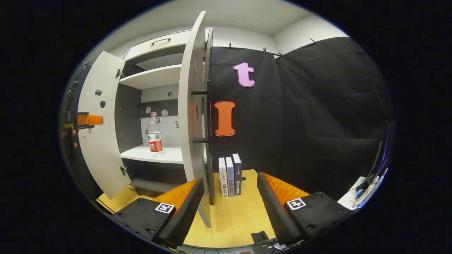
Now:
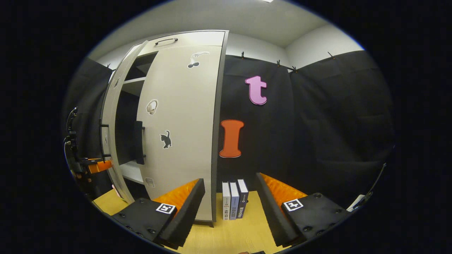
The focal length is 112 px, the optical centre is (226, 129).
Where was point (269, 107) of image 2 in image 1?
[257, 88]
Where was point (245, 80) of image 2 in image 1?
[234, 67]
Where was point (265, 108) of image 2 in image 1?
[254, 90]
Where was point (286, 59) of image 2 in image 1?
[274, 46]
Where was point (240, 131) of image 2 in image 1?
[232, 111]
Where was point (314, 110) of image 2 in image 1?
[301, 90]
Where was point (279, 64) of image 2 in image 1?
[265, 51]
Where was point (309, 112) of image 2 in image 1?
[296, 92]
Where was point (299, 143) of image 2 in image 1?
[290, 121]
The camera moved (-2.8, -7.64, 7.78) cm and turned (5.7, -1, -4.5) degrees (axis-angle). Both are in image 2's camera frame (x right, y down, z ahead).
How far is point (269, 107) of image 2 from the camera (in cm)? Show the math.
Match in image 1: (257, 88)
Lens distortion: too large to triangulate
Depth by eye ≈ 79.5 cm
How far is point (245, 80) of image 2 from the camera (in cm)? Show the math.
Match in image 1: (234, 67)
Lens distortion: too large to triangulate
Depth by eye ≈ 77.4 cm
